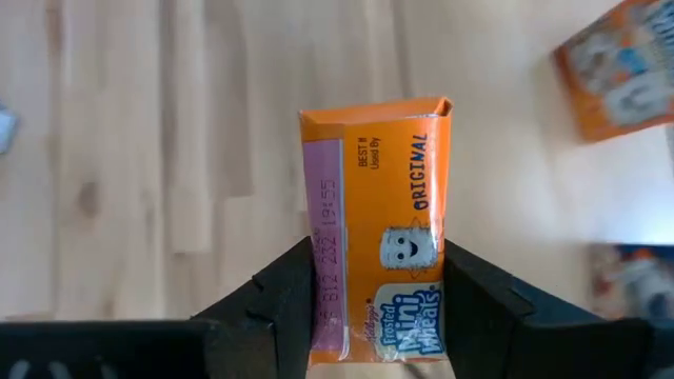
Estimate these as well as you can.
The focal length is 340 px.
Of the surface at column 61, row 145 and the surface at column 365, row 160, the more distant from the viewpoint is the surface at column 61, row 145.
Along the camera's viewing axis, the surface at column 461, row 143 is 22.3 cm out.
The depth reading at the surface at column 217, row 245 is 33.2 cm.
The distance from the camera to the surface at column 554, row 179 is 22.9 cm.
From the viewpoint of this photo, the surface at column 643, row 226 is 23.3 cm away.
